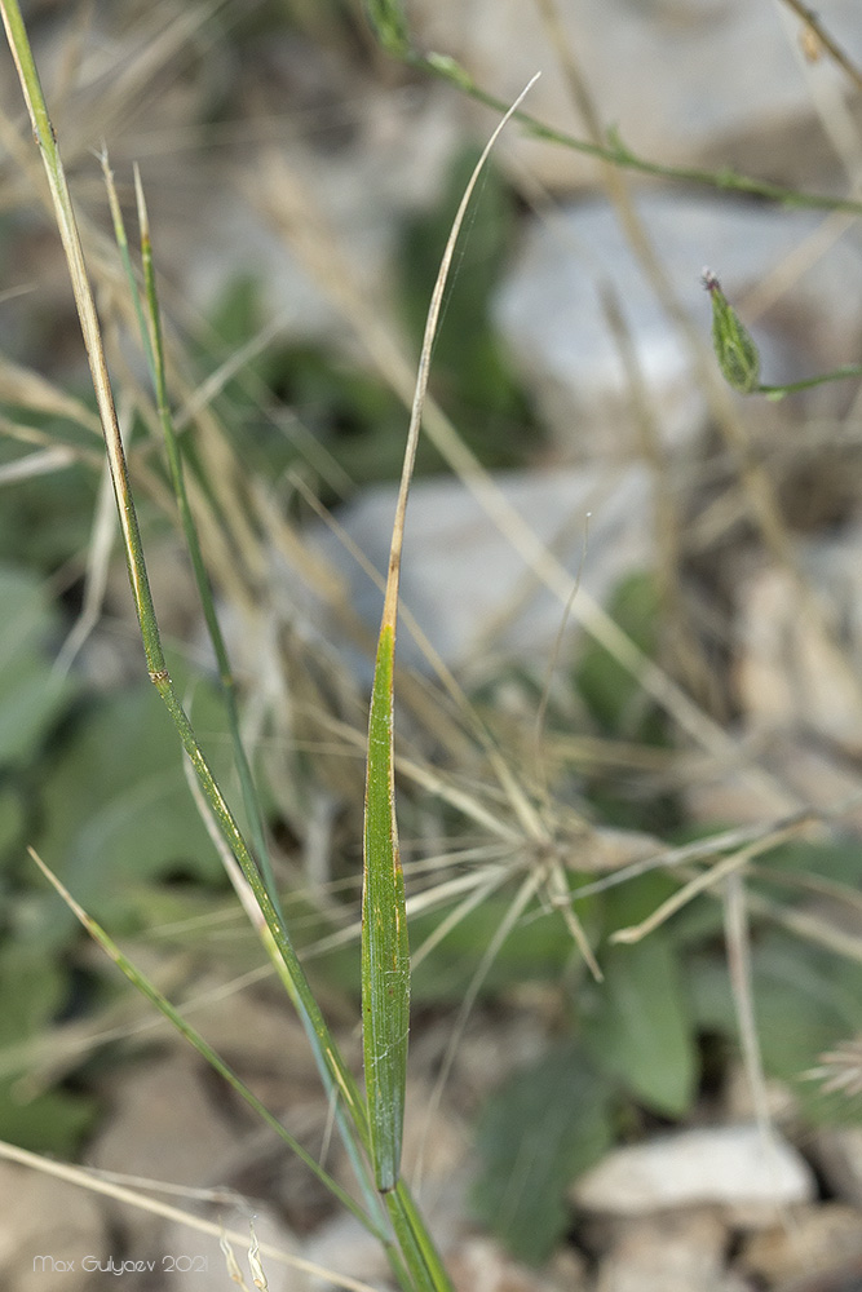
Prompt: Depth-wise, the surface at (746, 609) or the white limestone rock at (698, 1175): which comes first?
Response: The closer one is the white limestone rock at (698, 1175).

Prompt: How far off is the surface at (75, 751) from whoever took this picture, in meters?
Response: Approximately 0.363 meters.

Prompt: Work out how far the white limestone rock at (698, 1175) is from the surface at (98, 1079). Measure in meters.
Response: I'd say 0.111 meters.

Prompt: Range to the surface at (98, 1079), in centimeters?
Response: I'd say 33.7 centimeters.

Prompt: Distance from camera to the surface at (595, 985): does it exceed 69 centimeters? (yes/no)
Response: No

